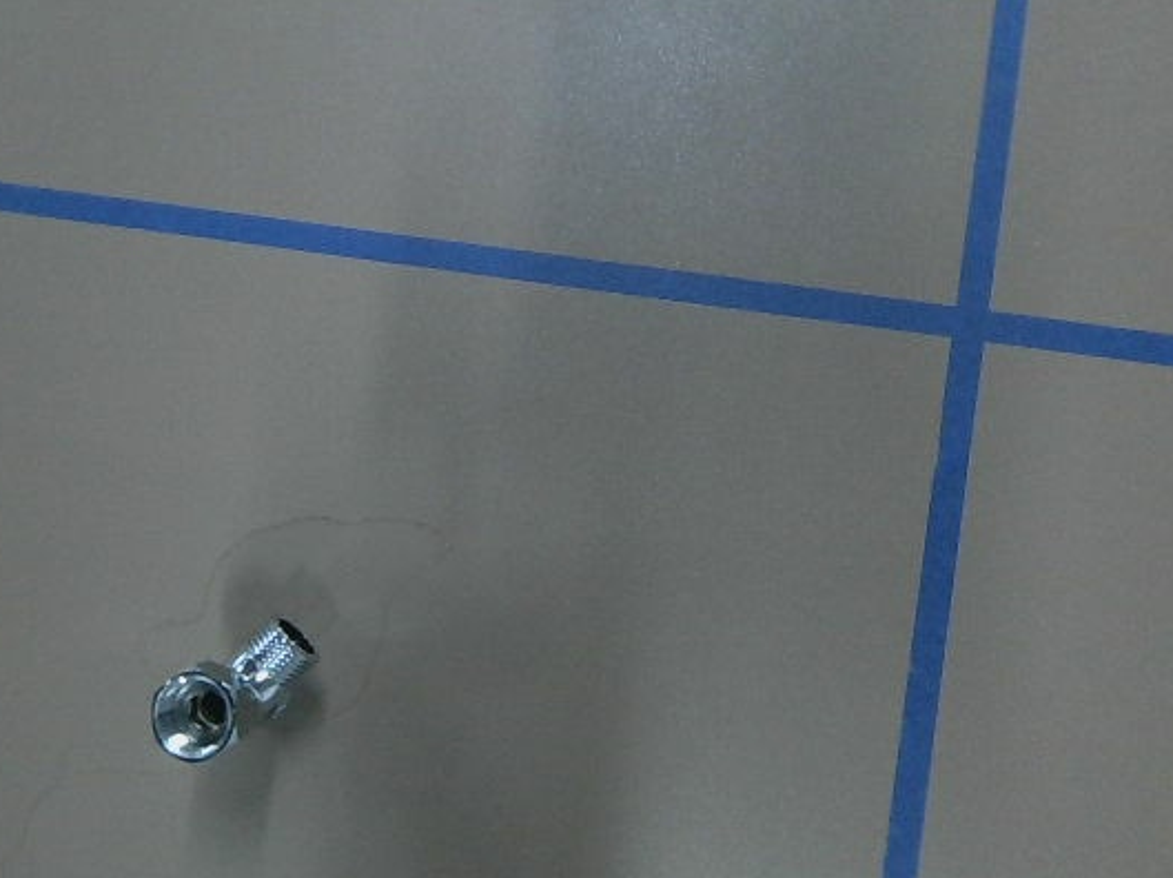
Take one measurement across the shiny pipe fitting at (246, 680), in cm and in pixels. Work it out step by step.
Actual span ~ 5.0 cm
Endpoints: (159, 739), (306, 641)
Span in pixels = sqrt((306 - 159)**2 + (739 - 641)**2) = 177 px
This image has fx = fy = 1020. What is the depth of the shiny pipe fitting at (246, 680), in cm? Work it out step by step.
Distance from the camera = focal length * actual span / span in pixels = 1020 * 5.0 / 177 = 28.8 cm
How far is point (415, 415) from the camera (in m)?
0.338
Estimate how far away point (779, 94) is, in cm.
33.7
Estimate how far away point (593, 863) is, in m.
0.320
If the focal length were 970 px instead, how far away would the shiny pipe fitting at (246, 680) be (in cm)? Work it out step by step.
Distance from the camera = focal length * actual span / span in pixels = 970 * 5.0 / 177 = 27.4 cm
